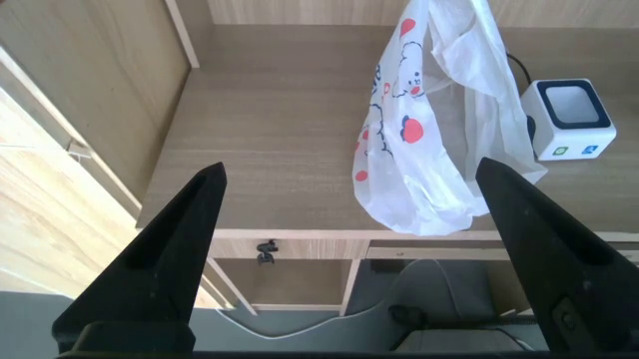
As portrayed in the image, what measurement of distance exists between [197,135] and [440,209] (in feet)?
1.239

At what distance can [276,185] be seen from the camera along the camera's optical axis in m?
0.474

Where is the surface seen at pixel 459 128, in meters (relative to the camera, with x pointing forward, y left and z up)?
(0.529, -0.227, 0.099)

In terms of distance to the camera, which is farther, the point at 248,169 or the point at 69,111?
the point at 248,169

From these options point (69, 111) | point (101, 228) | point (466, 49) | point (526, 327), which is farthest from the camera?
point (526, 327)

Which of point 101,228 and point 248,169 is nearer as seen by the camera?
point 248,169

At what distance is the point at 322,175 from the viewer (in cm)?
48.5

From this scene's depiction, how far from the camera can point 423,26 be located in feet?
1.272

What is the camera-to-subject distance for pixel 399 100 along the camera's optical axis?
0.361 m

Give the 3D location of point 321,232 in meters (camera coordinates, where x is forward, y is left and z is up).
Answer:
(0.440, -0.006, -0.057)

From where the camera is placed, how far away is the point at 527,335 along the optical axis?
1031 mm

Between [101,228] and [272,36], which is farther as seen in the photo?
[272,36]

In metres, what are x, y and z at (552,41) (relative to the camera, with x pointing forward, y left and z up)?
(0.672, -0.478, 0.304)

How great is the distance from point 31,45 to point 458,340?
1150 mm

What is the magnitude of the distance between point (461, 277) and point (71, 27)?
116.4 centimetres

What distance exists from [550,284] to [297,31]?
696mm

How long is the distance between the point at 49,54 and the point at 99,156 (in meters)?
0.122

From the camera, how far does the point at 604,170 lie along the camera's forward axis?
49.8 cm

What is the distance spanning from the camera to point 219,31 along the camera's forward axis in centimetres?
67.7

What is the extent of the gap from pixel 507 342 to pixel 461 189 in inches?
36.18

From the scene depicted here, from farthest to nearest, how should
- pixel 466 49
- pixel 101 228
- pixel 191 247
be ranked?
pixel 101 228, pixel 466 49, pixel 191 247

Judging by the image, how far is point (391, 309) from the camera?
1.055m

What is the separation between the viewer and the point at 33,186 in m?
0.444
